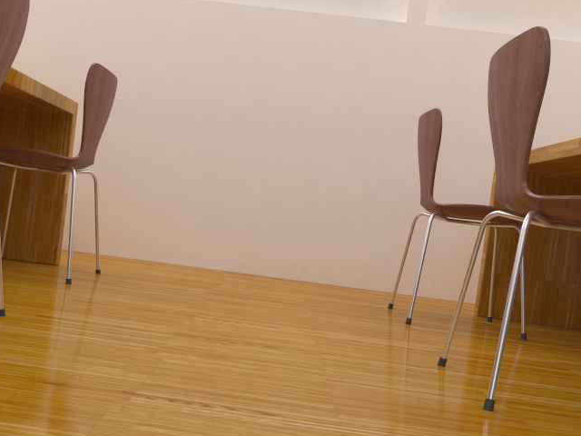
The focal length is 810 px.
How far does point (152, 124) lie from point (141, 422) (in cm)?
274

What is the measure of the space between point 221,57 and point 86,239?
1.04 metres

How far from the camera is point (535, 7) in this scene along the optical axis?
391 cm

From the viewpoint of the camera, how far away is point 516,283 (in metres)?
1.48

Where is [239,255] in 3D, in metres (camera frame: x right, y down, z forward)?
(-0.24, 0.17, 3.68)

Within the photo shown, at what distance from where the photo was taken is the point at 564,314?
312cm

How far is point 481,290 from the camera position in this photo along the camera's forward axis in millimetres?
3115

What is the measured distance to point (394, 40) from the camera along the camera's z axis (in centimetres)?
368

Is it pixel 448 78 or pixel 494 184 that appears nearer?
pixel 494 184

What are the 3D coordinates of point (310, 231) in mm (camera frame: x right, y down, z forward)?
(91, 60, 3684)

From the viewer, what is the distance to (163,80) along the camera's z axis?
12.0 ft

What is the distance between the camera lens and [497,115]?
66.6 inches

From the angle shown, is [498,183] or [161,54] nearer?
[498,183]

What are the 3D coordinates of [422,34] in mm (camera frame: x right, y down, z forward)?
(585, -815, 3684)

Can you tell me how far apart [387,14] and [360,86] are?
45 cm

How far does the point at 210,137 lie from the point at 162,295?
137 centimetres

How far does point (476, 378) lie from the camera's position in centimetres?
176

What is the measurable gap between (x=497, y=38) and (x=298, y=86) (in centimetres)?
90

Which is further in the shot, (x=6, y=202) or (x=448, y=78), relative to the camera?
(x=448, y=78)

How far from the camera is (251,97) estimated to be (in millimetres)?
3674

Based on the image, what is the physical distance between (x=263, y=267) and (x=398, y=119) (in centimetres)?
90

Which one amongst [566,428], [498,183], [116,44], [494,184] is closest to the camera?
[566,428]

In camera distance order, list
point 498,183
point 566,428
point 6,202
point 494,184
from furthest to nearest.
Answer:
point 494,184 > point 6,202 > point 498,183 > point 566,428
